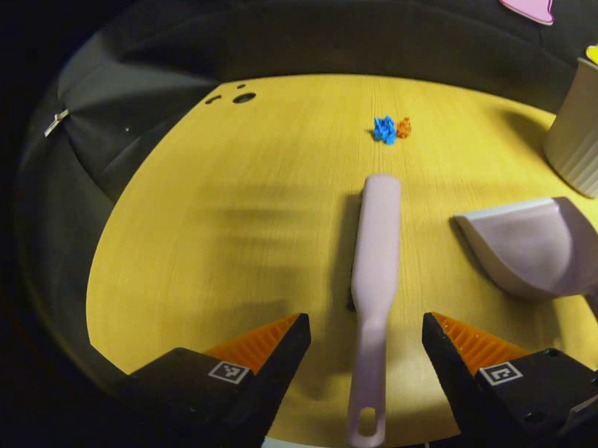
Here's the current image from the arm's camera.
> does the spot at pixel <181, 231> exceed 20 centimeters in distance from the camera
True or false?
True.
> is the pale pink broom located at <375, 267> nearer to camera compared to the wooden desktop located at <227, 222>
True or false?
True.
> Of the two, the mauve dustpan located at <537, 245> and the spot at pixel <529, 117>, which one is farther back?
The spot at pixel <529, 117>.
